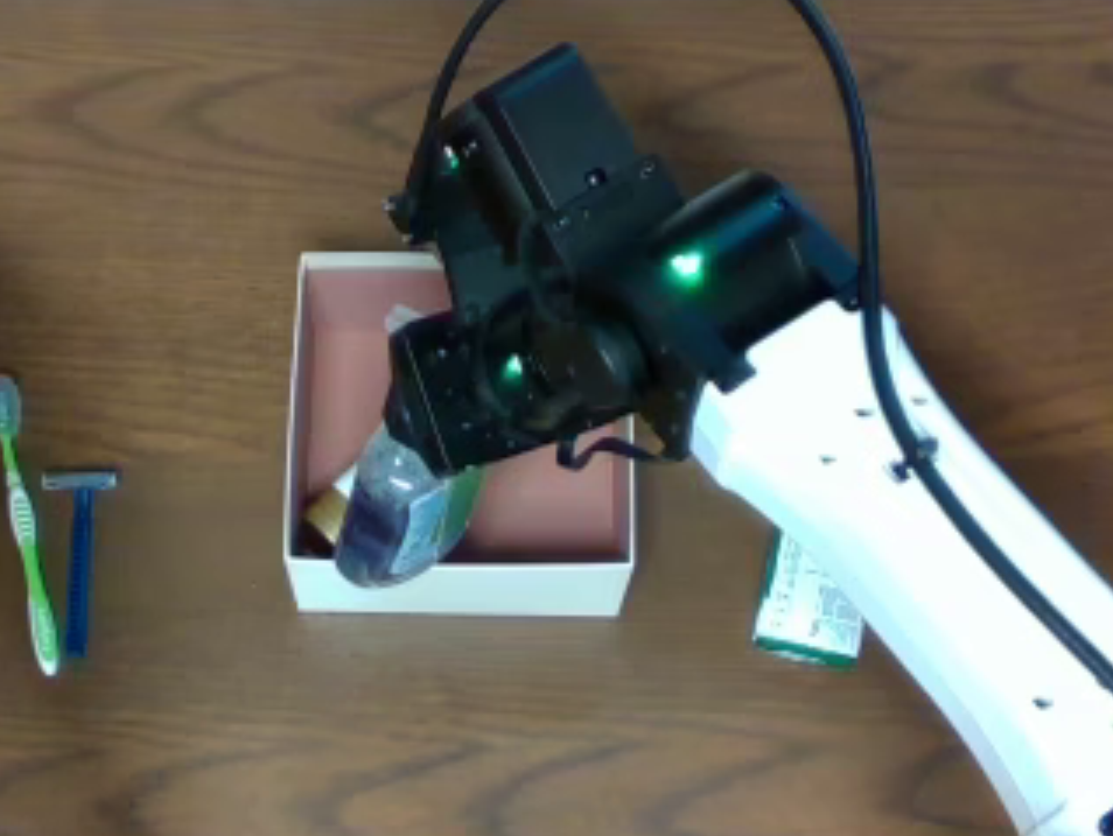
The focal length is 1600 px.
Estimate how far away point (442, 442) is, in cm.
66.0
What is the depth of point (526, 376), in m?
0.63
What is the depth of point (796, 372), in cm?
49.0
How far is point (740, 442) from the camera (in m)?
0.50
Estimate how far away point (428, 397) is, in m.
0.66
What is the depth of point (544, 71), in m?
0.55
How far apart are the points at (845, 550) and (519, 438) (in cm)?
20.9
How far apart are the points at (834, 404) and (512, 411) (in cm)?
19.2
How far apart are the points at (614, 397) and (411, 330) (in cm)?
15.6
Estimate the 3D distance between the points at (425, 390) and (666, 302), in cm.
17.5
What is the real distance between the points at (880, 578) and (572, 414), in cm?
18.7
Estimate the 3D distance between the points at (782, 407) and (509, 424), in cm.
19.8
